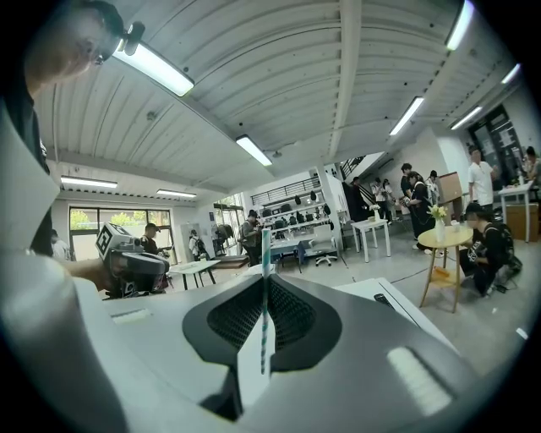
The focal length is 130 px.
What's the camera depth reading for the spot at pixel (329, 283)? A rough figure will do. In camera coordinates, the spot at pixel (329, 283) has a depth of 1.9 meters.
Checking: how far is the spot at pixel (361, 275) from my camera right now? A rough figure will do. Along the camera's viewing axis, the spot at pixel (361, 275) is 1.8 meters out.
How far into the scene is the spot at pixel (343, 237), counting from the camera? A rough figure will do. The spot at pixel (343, 237) is at a depth of 3.3 meters.
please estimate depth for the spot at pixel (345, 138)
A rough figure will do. The spot at pixel (345, 138) appears at a camera distance of 2.7 meters.
